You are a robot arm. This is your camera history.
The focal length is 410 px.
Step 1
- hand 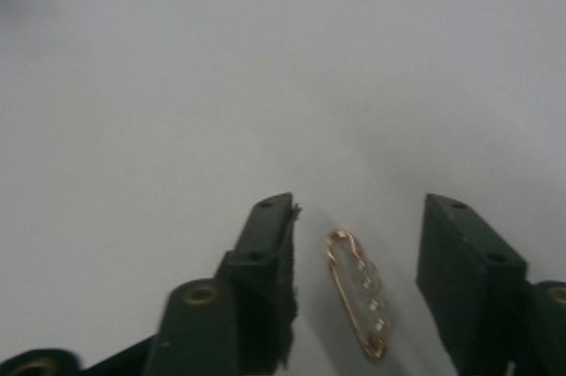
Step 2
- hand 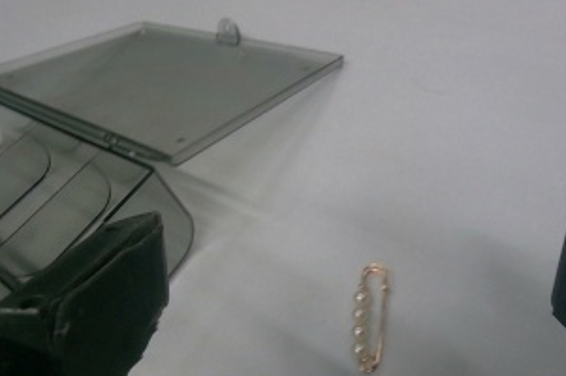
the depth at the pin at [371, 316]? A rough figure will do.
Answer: 14 cm.
